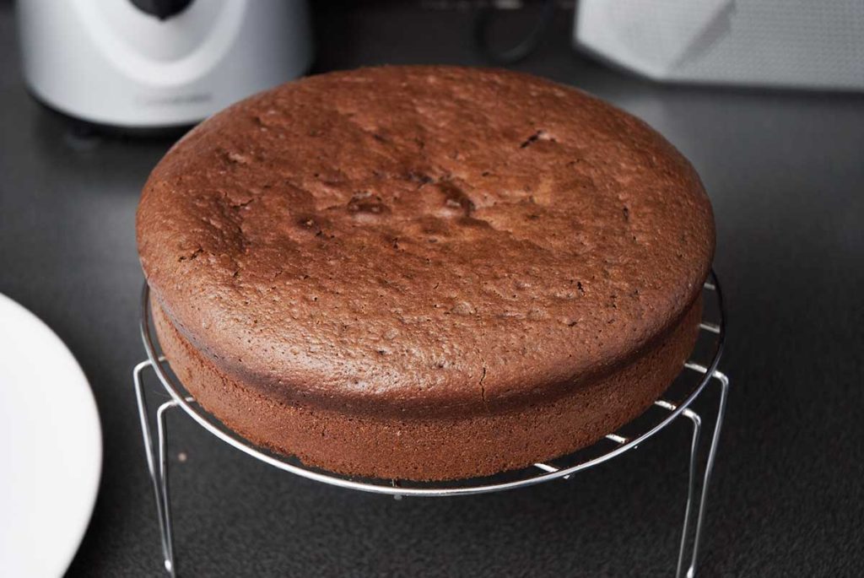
The round cake at (427, 269) closer than 100 centimetres to the lens? Yes or no?
Yes
how far is it the metal rack leg at (153, 467) to the round cake at (427, 269)
Answer in centimeters. Number only.
15.2
What's the length of the vector from the surface at (277, 154) to the surface at (553, 402)? Answer in centimeters. Number only.
16.7
